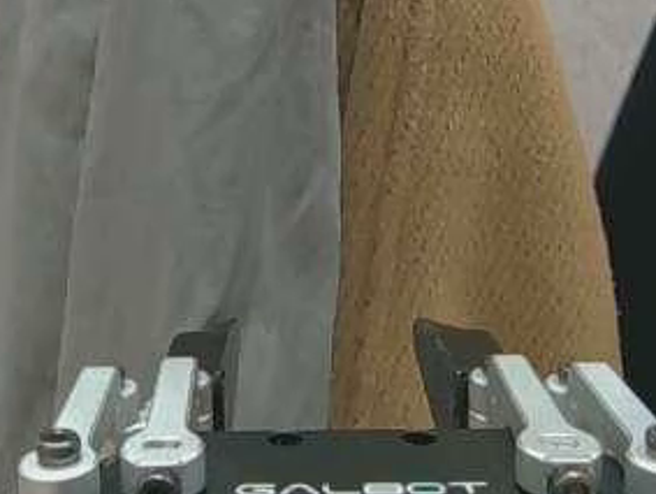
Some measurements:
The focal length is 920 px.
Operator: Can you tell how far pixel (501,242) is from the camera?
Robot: Close to 31.2 cm.
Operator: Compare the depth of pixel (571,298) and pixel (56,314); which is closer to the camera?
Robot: Pixel (56,314).
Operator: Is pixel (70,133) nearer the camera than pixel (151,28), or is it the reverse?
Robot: It looks like pixel (151,28) is nearer.
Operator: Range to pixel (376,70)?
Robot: Around 29.7 cm.
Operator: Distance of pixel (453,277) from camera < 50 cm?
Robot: Yep.
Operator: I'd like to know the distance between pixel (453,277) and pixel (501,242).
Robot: roughly 2.0 cm
